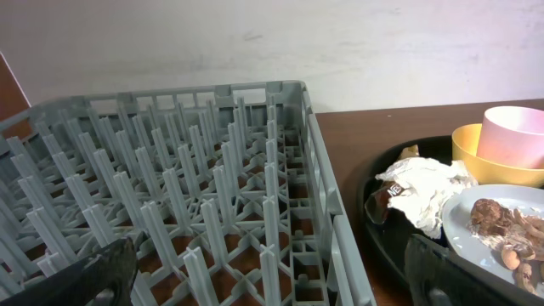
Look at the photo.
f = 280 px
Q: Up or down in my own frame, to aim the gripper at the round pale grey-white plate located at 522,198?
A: Shift down.
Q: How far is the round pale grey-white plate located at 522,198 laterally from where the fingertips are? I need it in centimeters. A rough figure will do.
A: Just about 29 cm right.
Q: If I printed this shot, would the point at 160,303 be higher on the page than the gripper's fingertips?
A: No.
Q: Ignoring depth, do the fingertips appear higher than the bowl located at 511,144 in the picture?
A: No.
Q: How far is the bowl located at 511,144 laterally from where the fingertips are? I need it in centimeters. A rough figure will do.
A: Just about 28 cm right.
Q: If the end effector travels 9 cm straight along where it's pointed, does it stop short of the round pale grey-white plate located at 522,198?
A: Yes.
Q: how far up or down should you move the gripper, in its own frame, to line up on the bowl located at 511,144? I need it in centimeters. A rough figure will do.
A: Move 6 cm down.
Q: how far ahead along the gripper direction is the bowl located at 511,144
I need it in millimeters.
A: It's 224 mm.
